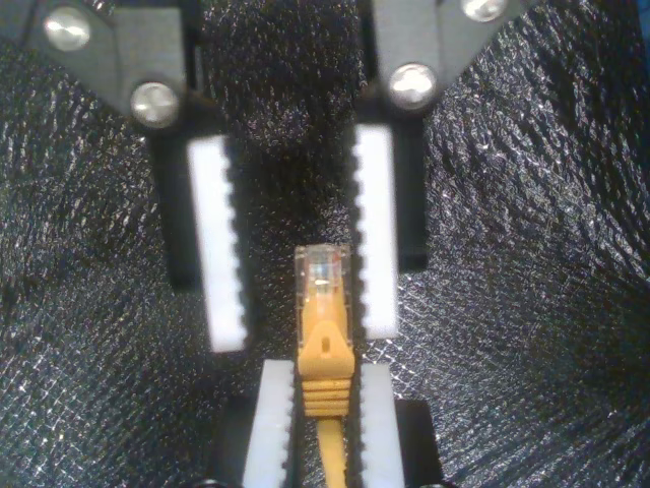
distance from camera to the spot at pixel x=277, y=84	17.6 inches.
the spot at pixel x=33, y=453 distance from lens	16.9 inches.
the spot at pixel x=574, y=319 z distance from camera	17.0 inches.
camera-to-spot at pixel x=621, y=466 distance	16.5 inches.
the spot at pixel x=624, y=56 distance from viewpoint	17.7 inches.
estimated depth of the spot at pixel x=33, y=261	17.4 inches.
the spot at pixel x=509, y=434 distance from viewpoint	16.7 inches.
